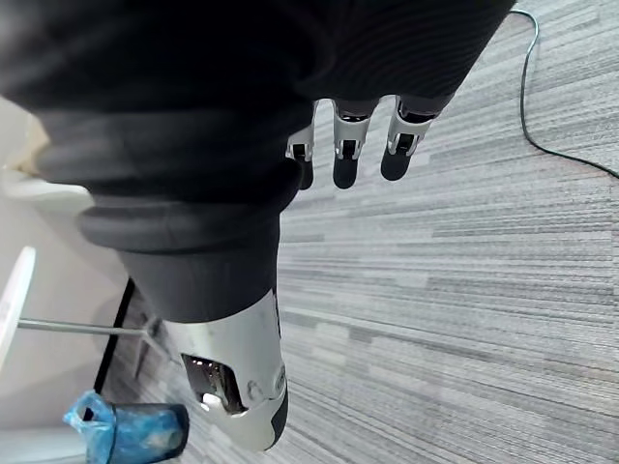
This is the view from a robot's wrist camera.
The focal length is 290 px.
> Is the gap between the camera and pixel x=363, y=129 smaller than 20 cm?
yes
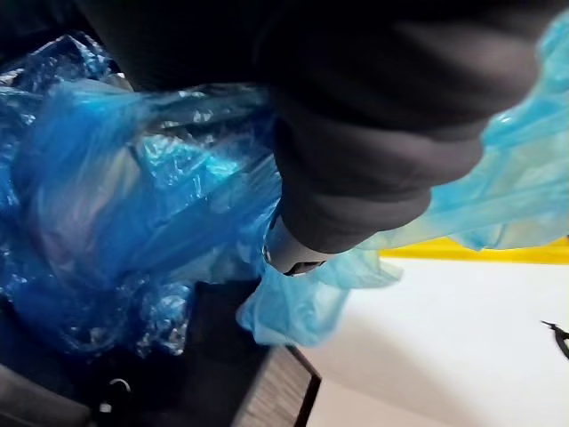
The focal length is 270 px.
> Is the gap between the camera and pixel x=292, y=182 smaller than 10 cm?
yes
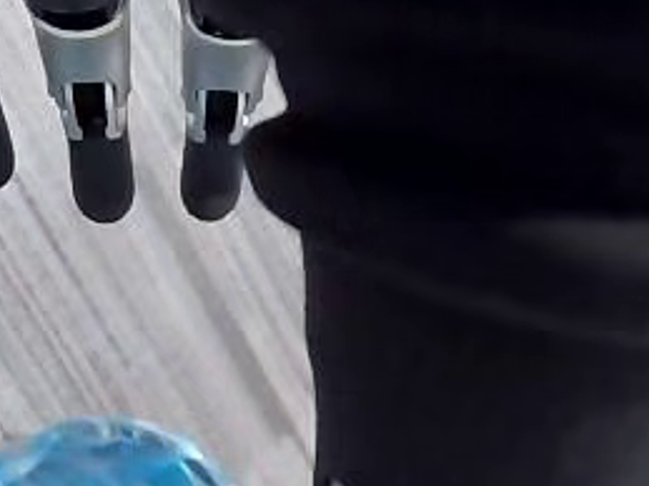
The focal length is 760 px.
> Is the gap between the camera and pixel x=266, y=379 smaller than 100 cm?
yes
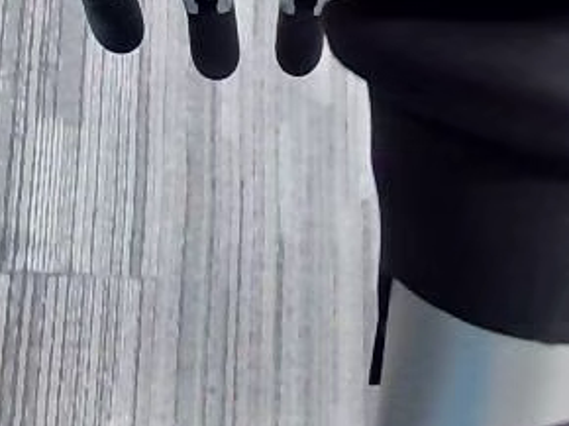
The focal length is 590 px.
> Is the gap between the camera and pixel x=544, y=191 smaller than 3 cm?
no
